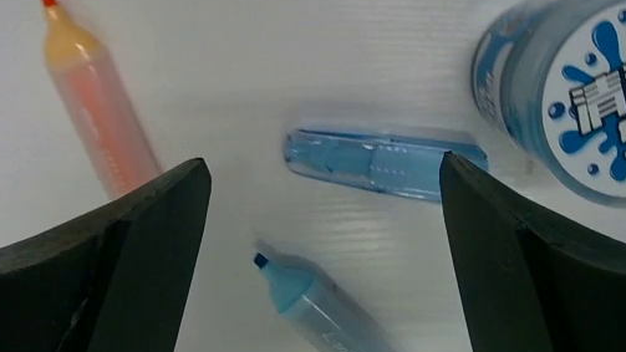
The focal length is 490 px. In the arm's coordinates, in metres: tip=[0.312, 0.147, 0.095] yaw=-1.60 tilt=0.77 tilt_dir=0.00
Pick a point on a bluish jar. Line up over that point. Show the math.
Bluish jar: pixel (610, 85)
Going straight down, the gripper lands at: (332, 136)
Gap right in the picture ≈ 0.081 m
Gap up in the picture ≈ 0.025 m
Picture right, in the arm's axes = (cos(yaw), sin(yaw)) = (cos(-1.60), sin(-1.60)) = (-0.029, -1.000)
Picture up, in the arm's axes = (-sin(yaw), cos(yaw)) = (1.000, -0.029)
Move = gap right · picture right + gap up · picture up = 0.081 · (-0.029, -1.000) + 0.025 · (1.000, -0.029) = (0.023, -0.082) m
New position = tip + move = (0.312, 0.147) + (0.023, -0.082) = (0.335, 0.065) m
Length of the move = √(0.023² + (-0.082)²) = 0.085 m
Lined up before moving (within 0.02 m)? 0.085 ≥ 0.02, so no
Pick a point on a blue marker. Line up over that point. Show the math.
Blue marker: pixel (309, 302)
Going straight down, the gripper lands at: (332, 136)
Gap right in the picture ≈ -0.012 m
Gap up in the picture ≈ -0.073 m
Picture right, in the arm's axes = (cos(yaw), sin(yaw)) = (cos(-1.60), sin(-1.60)) = (-0.029, -1.000)
Picture up, in the arm's axes = (-sin(yaw), cos(yaw)) = (1.000, -0.029)
Move = gap right · picture right + gap up · picture up = -0.012 · (-0.029, -1.000) + (-0.073) · (1.000, -0.029) = (-0.073, 0.014) m
New position = tip + move = (0.312, 0.147) + (-0.073, 0.014) = (0.239, 0.161) m
Length of the move = √((-0.073)² + 0.014²) = 0.074 m
Lined up before moving (within 0.02 m)? 0.074 ≥ 0.02, so no
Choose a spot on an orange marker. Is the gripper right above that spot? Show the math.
Orange marker: pixel (80, 64)
Going straight down, the gripper lands at: (332, 136)
Gap right in the picture ≈ -0.102 m
Gap up in the picture ≈ 0.032 m
Picture right, in the arm's axes = (cos(yaw), sin(yaw)) = (cos(-1.60), sin(-1.60)) = (-0.029, -1.000)
Picture up, in the arm's axes = (-sin(yaw), cos(yaw)) = (1.000, -0.029)
Move = gap right · picture right + gap up · picture up = -0.102 · (-0.029, -1.000) + 0.032 · (1.000, -0.029) = (0.035, 0.101) m
New position = tip + move = (0.312, 0.147) + (0.035, 0.101) = (0.347, 0.248) m
Length of the move = √(0.035² + 0.101²) = 0.107 m
Lined up (within 0.02 m)? 0.107 ≥ 0.02, so no
